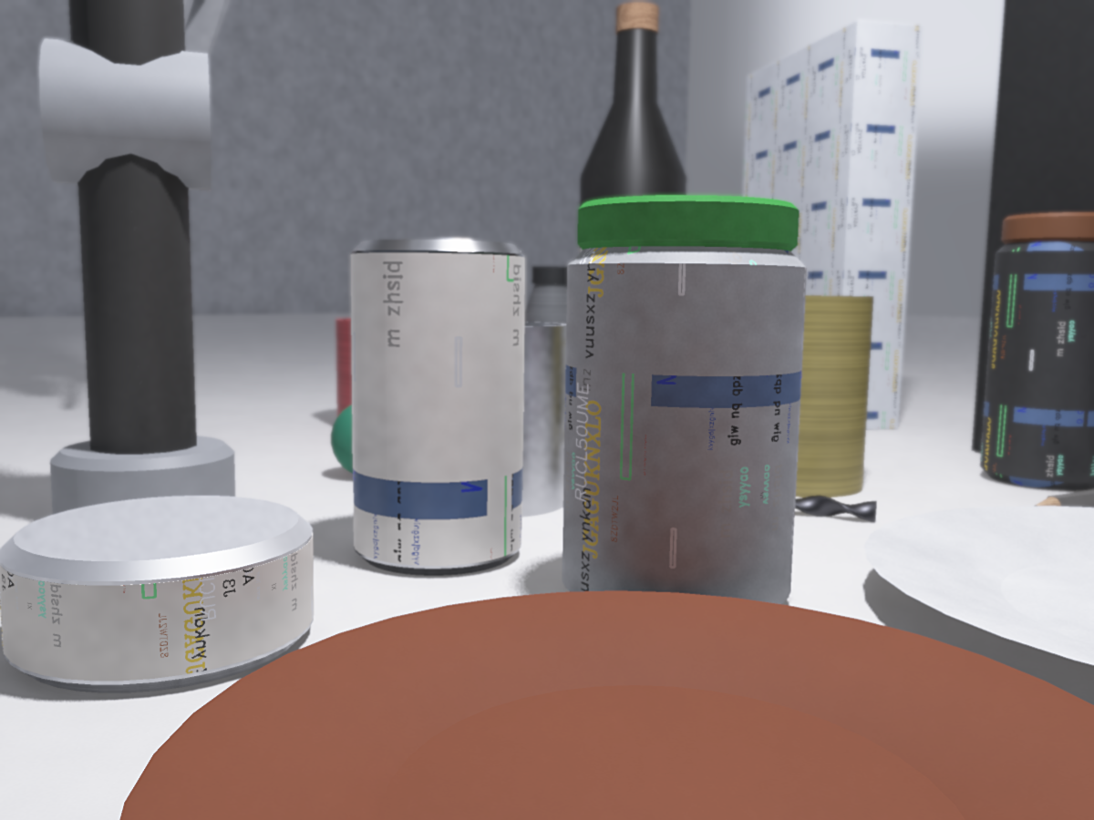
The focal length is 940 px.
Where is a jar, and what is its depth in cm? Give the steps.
Position in the image: (683, 396)
Endpoints: (671, 592), (690, 195)
Span in the image = √((690 − 671)² + (592 − 195)²) = 397 px
Physical span ≈ 11.8 cm
Depth = focal length × physical span / span in the image = 940 × 11.8 / 397 = 27.9 cm
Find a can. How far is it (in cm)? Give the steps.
Position in the image: (437, 404)
Endpoints: (437, 240), (437, 575)
Span in the image = 575 − 240 = 335 px
Physical span ≈ 12.0 cm
Depth = focal length × physical span / span in the image = 940 × 12.0 / 335 = 33.7 cm
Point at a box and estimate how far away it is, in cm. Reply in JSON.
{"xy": [846, 173], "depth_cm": 70.8}
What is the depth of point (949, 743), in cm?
20.6
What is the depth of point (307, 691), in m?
0.216
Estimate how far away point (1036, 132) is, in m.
0.585
